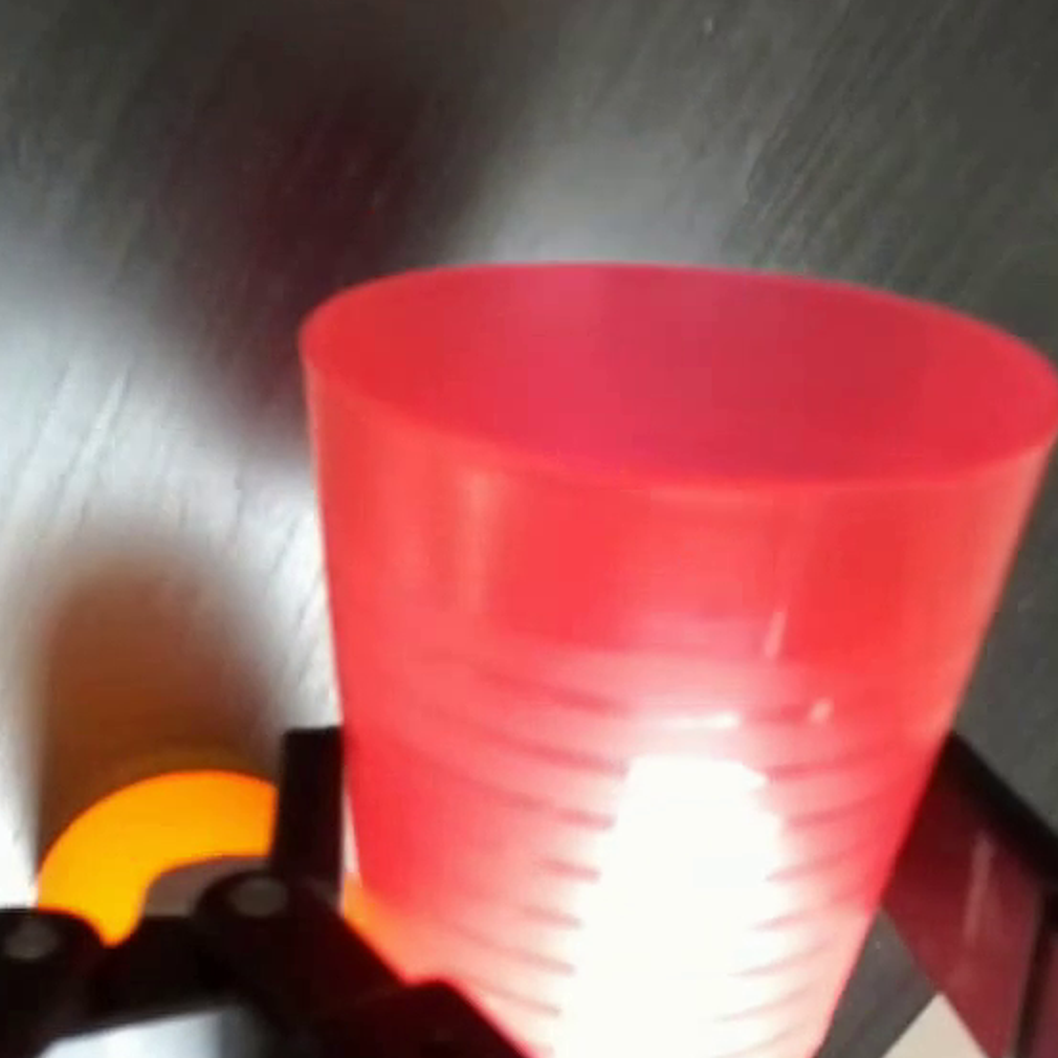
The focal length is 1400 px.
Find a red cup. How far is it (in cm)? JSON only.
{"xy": [680, 473], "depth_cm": 11.8}
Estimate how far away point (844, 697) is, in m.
0.128
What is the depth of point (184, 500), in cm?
23.1
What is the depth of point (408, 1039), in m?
0.095
